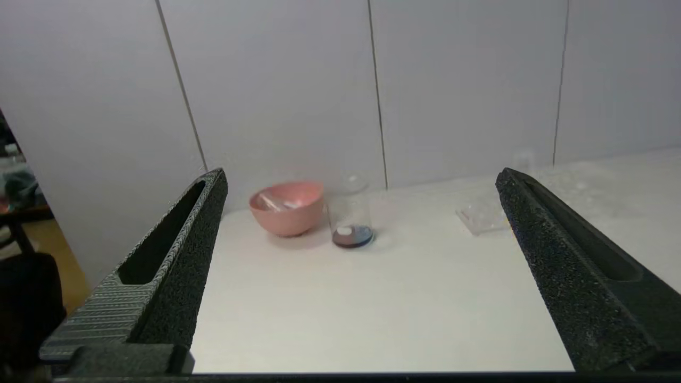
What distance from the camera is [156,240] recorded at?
0.284 ft

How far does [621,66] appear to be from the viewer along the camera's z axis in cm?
71.2

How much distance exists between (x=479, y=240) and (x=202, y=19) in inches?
25.47

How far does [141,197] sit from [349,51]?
0.582 meters

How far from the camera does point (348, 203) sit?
2.165 ft

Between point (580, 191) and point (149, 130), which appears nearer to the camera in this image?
point (580, 191)

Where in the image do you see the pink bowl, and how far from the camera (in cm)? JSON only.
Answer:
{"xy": [287, 213], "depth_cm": 60.2}

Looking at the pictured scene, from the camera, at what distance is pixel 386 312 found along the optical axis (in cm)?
44.2

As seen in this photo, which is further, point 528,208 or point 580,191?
point 580,191

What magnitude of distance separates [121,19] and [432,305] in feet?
2.456

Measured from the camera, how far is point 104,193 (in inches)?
31.55

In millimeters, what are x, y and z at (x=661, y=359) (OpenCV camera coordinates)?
(57, 30, 60)

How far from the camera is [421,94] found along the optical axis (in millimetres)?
726

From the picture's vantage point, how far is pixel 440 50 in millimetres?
691

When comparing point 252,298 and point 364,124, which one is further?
point 364,124

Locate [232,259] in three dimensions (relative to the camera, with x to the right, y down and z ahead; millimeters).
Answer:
(-188, 127, 618)

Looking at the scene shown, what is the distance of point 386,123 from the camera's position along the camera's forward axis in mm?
750

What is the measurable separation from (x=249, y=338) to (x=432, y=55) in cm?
61.0
